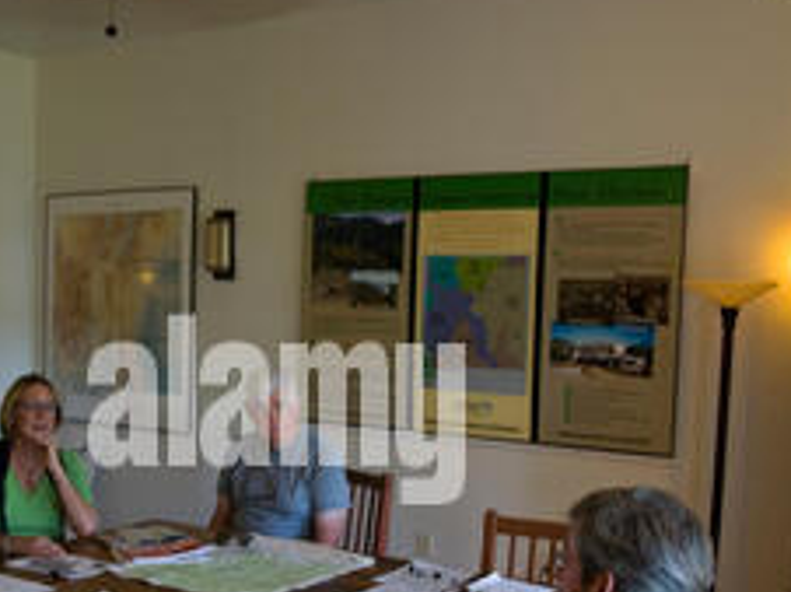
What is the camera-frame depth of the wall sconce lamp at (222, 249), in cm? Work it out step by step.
Edges: (220, 208), (220, 280)
Real size across the view ≈ 34.6 cm
Size in pixels = 280 - 208 = 72 px
Focal length ≈ 1060 px
Distance = focal length × real size / size in pixels = 1060 × 34.6 / 72 = 509.4 cm
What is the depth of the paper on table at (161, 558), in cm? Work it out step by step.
Edges: (117, 565), (216, 551)
Real size across the view ≈ 27.1 cm
Size in pixels = √((216 - 117)² + (565 - 551)²) = 100 px
Distance = focal length × real size / size in pixels = 1060 × 27.1 / 100 = 287.3 cm
